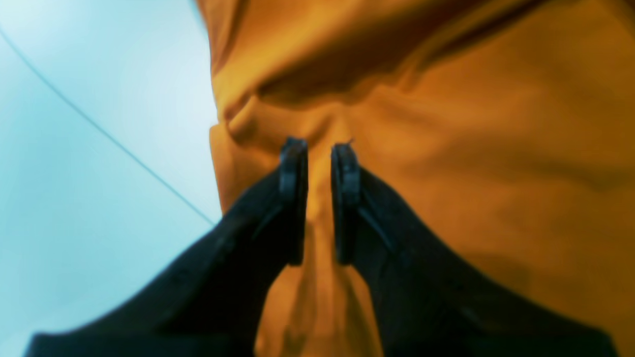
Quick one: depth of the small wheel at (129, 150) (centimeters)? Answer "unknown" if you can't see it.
unknown

depth of the spot at (203, 199)
Use centimeters.
18.7 centimeters

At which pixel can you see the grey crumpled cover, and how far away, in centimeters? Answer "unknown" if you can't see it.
unknown

Estimate the distance from the camera to the table at (89, 227). Use centimeters. Answer "unknown" if you can't see it.
19.9 centimeters

How far from the spot at (196, 224) is the spot at (179, 20) (centimeters)?
13.0 centimeters

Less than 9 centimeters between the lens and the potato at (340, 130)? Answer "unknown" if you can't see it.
unknown

